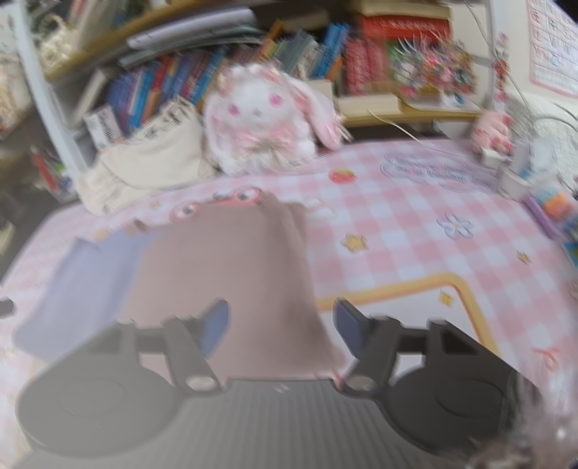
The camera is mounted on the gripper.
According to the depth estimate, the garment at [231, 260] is 26.6 centimeters from the camera.
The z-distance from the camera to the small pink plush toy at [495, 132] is 31.8 centimeters.
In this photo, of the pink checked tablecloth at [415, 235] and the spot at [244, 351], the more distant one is the pink checked tablecloth at [415, 235].
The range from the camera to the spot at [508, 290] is 18.5 centimeters.
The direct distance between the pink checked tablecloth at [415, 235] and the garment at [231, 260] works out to 19.4 centimeters.
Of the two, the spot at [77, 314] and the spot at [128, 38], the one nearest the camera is the spot at [77, 314].
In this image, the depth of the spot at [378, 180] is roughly 34.6 centimeters.
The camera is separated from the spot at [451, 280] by 21.2 centimeters.
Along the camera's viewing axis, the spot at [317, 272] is 25.3 centimeters out.
